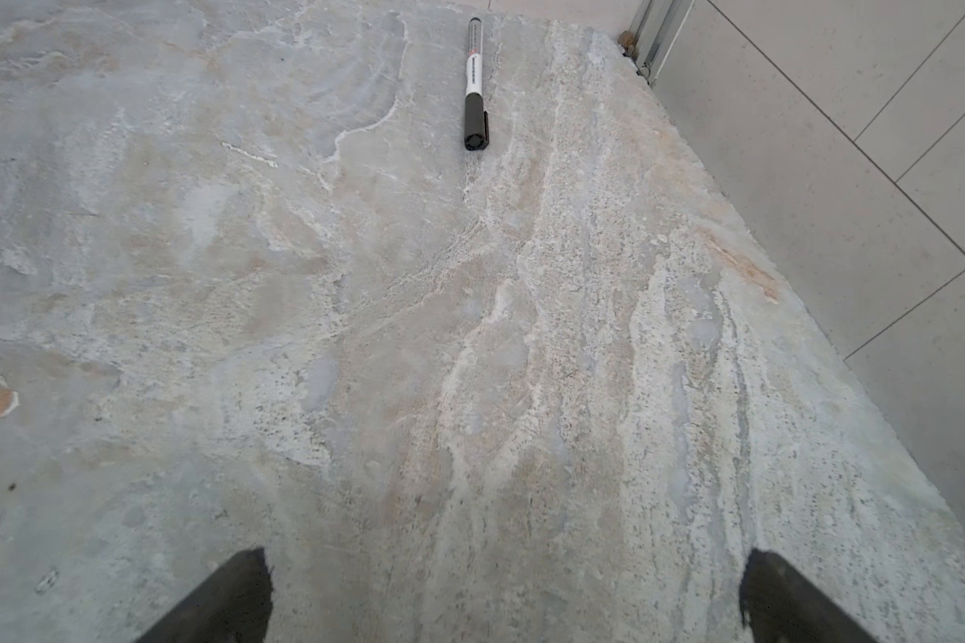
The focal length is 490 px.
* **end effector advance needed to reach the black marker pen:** 223 millimetres.
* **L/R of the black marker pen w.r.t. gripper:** Left.
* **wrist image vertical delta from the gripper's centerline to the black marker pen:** 41 millimetres up.
